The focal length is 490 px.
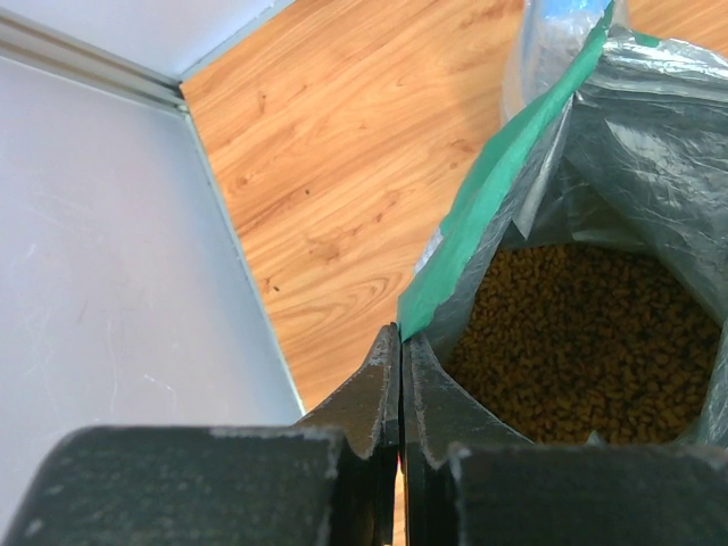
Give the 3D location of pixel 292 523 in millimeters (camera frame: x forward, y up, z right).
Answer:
(30, -15, -4)

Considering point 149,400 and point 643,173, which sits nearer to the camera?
point 643,173

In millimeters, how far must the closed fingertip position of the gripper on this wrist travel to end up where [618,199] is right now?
102

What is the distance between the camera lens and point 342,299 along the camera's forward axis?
0.55 metres

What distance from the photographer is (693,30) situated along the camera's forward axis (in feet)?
1.30

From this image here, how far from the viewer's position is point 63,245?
0.46 m

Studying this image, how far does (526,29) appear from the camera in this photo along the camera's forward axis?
0.28m

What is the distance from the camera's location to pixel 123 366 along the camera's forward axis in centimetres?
46.0

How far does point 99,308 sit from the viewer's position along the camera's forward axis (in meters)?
0.47

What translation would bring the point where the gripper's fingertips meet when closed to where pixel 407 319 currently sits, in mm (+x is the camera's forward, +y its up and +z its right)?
(-13, 6, 0)

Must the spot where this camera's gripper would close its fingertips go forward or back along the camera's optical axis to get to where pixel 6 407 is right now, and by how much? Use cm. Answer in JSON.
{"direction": "forward", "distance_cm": 22.1}

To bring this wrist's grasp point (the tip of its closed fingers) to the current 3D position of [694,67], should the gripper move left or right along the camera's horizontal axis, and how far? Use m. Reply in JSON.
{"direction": "right", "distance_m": 0.081}

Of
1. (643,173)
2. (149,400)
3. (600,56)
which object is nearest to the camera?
(600,56)

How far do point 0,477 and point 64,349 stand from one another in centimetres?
10.5

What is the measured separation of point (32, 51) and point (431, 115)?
0.40 meters

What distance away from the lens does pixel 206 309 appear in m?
0.57

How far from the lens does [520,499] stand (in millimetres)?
30

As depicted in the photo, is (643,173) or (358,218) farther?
(358,218)

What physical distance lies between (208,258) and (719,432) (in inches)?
21.77

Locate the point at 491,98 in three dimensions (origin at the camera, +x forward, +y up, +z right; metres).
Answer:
(0.472, 0.171, 0.126)

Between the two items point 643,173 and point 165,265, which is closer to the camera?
point 643,173

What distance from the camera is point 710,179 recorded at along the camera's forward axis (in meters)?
0.15

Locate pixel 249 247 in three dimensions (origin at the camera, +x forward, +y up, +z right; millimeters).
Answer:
(603, 30, -135)

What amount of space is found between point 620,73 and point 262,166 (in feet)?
1.62

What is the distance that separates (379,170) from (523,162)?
0.40 m

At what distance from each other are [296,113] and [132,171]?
0.632ft

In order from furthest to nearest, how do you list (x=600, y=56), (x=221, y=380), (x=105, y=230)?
(x=221, y=380) → (x=105, y=230) → (x=600, y=56)
